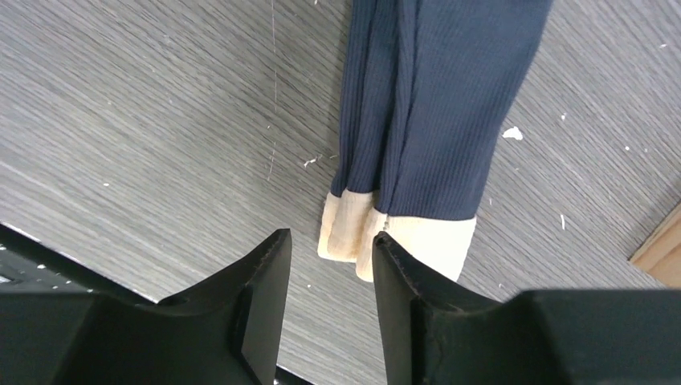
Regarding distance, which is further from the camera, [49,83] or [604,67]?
[604,67]

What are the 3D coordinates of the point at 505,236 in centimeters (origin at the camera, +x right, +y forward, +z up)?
(9.7, 19.8, -2.3)

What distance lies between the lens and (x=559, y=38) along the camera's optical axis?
164 millimetres

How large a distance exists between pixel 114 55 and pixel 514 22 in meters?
0.17

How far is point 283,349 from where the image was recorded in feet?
0.69

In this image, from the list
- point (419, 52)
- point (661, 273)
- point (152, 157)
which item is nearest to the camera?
point (419, 52)

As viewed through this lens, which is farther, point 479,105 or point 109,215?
point 109,215

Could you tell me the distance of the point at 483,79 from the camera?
5.66 inches

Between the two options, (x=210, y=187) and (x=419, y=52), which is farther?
(x=210, y=187)

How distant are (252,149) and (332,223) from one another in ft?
0.17

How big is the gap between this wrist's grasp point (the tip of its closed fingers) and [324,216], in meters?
0.03

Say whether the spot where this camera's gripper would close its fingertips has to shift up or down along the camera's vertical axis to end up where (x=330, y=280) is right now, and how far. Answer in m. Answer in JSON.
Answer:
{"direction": "down", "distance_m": 0.029}

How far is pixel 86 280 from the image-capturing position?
18.3 cm

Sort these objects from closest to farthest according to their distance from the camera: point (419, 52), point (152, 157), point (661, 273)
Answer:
point (419, 52), point (152, 157), point (661, 273)

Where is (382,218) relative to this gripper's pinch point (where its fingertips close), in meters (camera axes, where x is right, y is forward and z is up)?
(0.024, 0.009, 0.008)

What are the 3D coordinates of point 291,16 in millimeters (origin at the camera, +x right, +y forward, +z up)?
(-20, 150, 78)

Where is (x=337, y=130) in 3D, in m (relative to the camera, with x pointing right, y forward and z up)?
(0.001, 0.169, 0.032)

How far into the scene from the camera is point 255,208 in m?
0.18

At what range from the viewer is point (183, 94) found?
156 millimetres

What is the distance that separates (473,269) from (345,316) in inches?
3.17

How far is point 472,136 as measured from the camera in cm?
15.1

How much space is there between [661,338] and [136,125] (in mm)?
182

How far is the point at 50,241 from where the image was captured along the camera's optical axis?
0.17 metres

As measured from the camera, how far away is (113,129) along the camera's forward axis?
0.520 feet

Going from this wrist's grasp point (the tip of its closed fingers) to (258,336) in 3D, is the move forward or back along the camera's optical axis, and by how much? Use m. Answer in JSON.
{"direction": "back", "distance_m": 0.059}

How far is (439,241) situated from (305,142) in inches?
3.11

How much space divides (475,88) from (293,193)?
97mm
